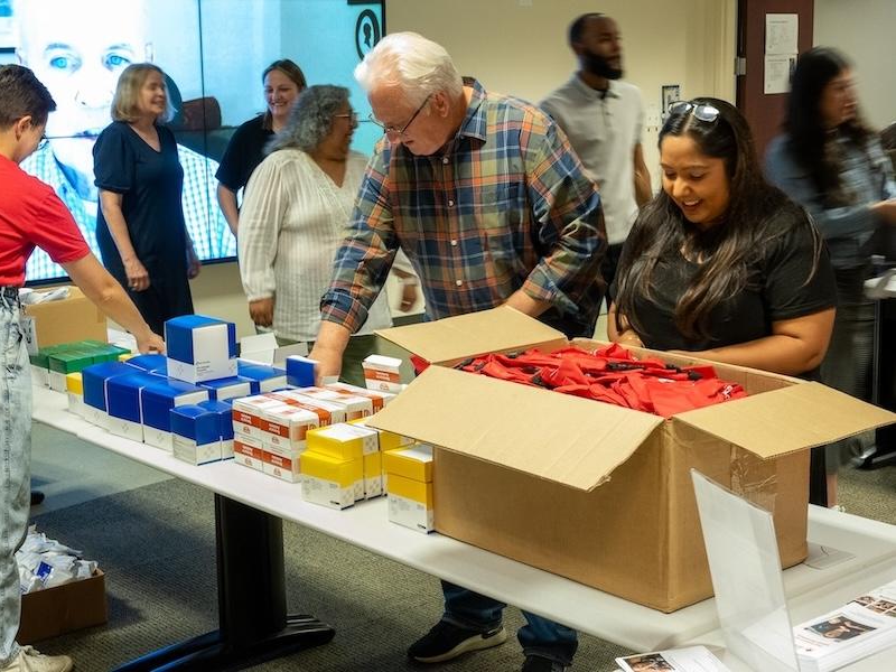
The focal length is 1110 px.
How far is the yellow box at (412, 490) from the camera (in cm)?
176.1
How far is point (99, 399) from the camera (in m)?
2.498
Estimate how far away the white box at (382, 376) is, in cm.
224.6
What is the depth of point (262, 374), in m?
2.367
